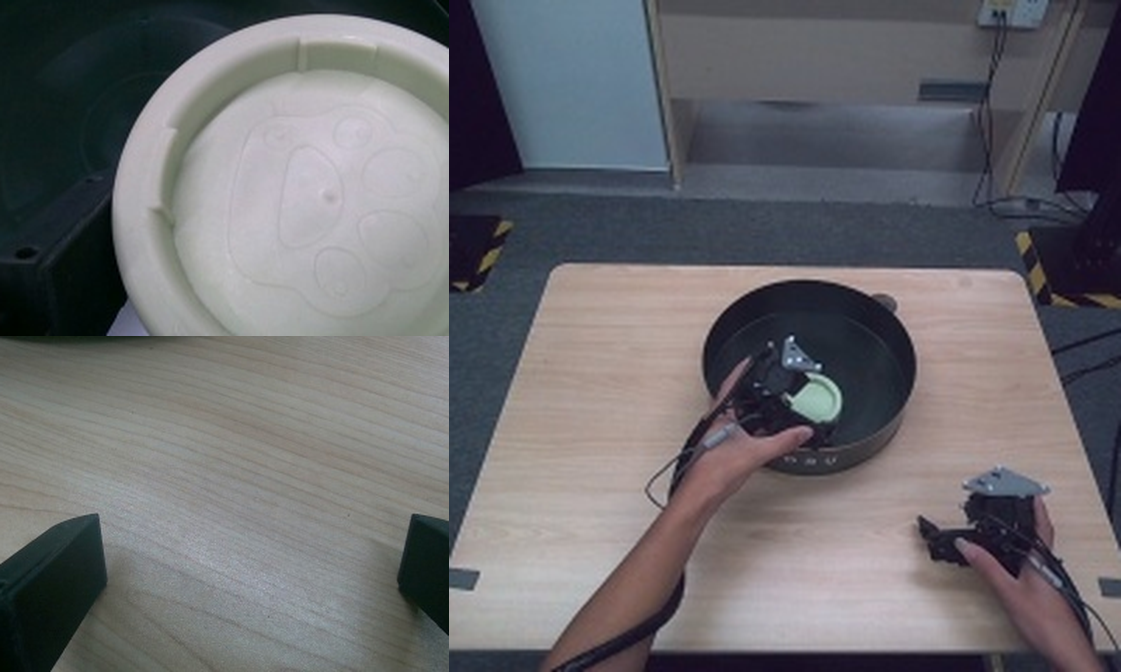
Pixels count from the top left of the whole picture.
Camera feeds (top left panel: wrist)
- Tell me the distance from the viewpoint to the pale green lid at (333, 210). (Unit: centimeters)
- I'd say 7.9 cm.
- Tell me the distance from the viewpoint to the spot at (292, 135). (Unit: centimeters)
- I'd say 8.5 cm.
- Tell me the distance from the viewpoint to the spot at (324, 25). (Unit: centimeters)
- I'd say 8.9 cm.
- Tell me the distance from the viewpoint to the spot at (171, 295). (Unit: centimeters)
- I'd say 6.9 cm.
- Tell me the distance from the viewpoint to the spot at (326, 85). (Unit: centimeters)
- I'd say 8.9 cm.
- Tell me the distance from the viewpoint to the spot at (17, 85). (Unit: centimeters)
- I'd say 19.2 cm.
